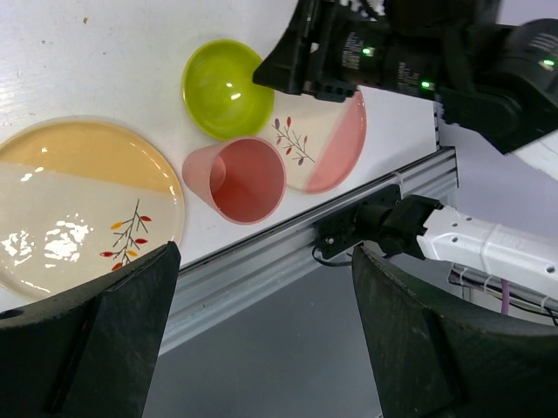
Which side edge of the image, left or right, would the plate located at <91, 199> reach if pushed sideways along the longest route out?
right
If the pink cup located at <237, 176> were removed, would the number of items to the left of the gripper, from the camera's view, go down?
yes
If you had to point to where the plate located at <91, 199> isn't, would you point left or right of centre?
right
